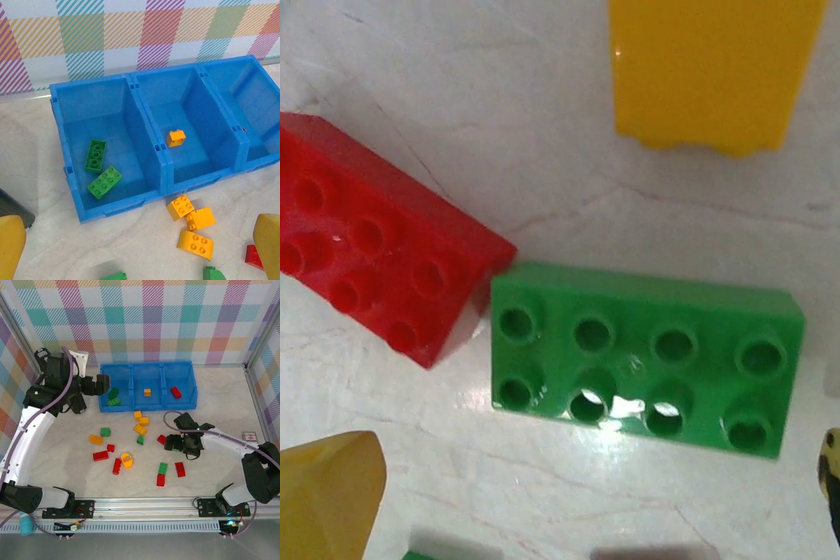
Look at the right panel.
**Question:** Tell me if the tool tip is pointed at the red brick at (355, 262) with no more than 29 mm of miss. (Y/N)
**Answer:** N

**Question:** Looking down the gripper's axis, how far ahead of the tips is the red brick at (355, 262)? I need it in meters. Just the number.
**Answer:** 0.028

